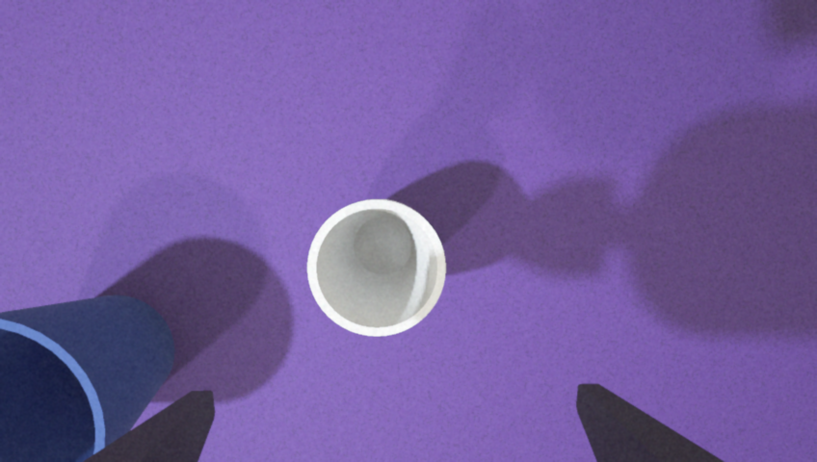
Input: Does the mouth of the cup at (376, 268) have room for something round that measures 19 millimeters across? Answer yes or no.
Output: yes
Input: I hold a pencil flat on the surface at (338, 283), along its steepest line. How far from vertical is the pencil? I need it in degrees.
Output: 6
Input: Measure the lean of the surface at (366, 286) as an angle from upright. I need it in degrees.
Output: 12
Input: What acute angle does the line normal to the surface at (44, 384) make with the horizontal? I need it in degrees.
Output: 8
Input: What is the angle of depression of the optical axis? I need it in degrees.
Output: 84
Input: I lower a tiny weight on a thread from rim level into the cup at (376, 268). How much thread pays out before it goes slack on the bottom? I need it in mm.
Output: 58
